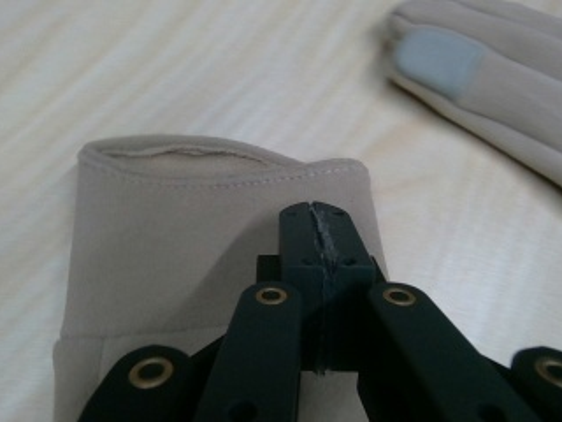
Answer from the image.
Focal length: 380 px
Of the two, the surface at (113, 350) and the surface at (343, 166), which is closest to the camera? the surface at (113, 350)
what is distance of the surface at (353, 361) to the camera about 0.08 m
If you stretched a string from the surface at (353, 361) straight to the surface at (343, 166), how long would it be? about 0.06 m
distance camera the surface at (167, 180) about 0.10 m
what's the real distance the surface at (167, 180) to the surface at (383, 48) about 0.11 m
